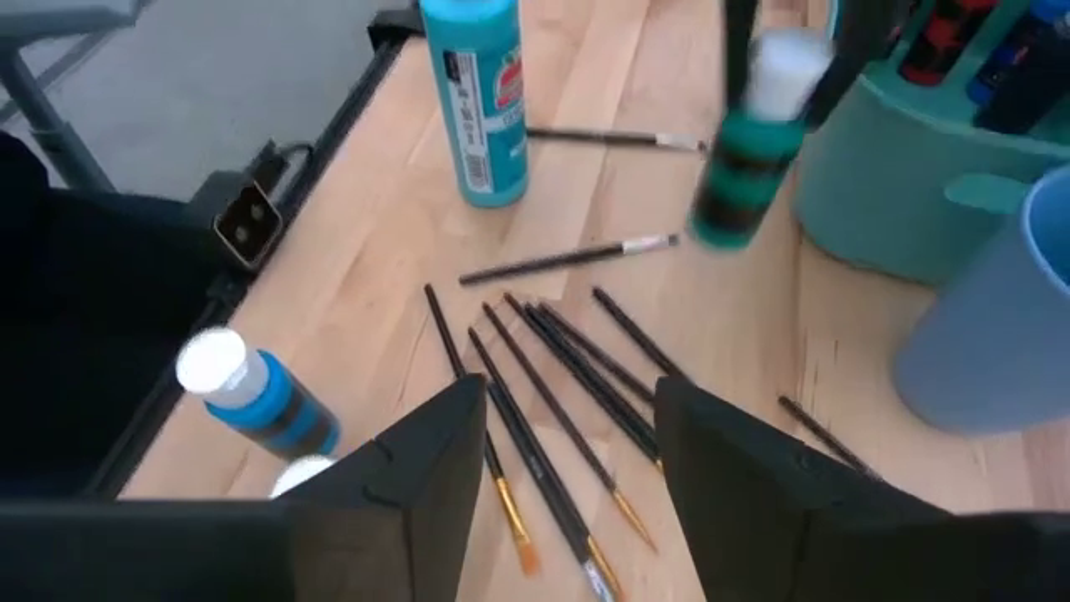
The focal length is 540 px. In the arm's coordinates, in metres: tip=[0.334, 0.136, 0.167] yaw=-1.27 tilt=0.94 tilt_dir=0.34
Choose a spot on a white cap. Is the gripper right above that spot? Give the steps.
White cap: at (793, 51)
Spot straight below the gripper: (573, 544)
Offset right in the picture ~ 0.080 m
Offset up in the picture ~ 0.132 m
Picture right, in the arm's axes = (cos(yaw), sin(yaw)) = (cos(-1.27), sin(-1.27)) = (0.296, -0.955)
Picture up, in the arm's axes = (-sin(yaw), cos(yaw)) = (0.955, 0.296)
Move = offset right * picture right + offset up * picture up = 0.080 * (0.296, -0.955) + 0.132 * (0.955, 0.296) = (0.150, -0.037) m
New position = tip + move = (0.334, 0.136) + (0.150, -0.037) = (0.484, 0.099) m
Length of the move = sqrt(0.150**2 + (-0.037)**2) = 0.154 m
Lined up (within 0.02 m)? 0.154 >= 0.02, so no
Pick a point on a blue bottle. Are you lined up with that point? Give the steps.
Blue bottle: at (254, 395)
Spot straight below the gripper: (573, 544)
Offset right in the picture ~ -0.129 m
Offset up in the picture ~ 0.045 m
Picture right, in the arm's axes = (cos(yaw), sin(yaw)) = (cos(-1.27), sin(-1.27)) = (0.296, -0.955)
Picture up, in the arm's axes = (-sin(yaw), cos(yaw)) = (0.955, 0.296)
Move = offset right * picture right + offset up * picture up = -0.129 * (0.296, -0.955) + 0.045 * (0.955, 0.296) = (0.005, 0.137) m
New position = tip + move = (0.334, 0.136) + (0.005, 0.137) = (0.339, 0.273) m
Length of the move = sqrt(0.005**2 + 0.137**2) = 0.137 m
Lined up (within 0.02 m)? 0.137 >= 0.02, so no
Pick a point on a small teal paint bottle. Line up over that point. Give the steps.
Small teal paint bottle: at (473, 25)
Spot straight below the gripper: (573, 544)
Offset right in the picture ~ -0.040 m
Offset up in the picture ~ 0.210 m
Picture right, in the arm's axes = (cos(yaw), sin(yaw)) = (cos(-1.27), sin(-1.27)) = (0.296, -0.955)
Picture up, in the arm's axes = (-sin(yaw), cos(yaw)) = (0.955, 0.296)
Move = offset right * picture right + offset up * picture up = -0.040 * (0.296, -0.955) + 0.210 * (0.955, 0.296) = (0.189, 0.100) m
New position = tip + move = (0.334, 0.136) + (0.189, 0.100) = (0.523, 0.236) m
Length of the move = sqrt(0.189**2 + 0.100**2) = 0.214 m
Lined up already (within 0.02 m)? 0.214 >= 0.02, so no
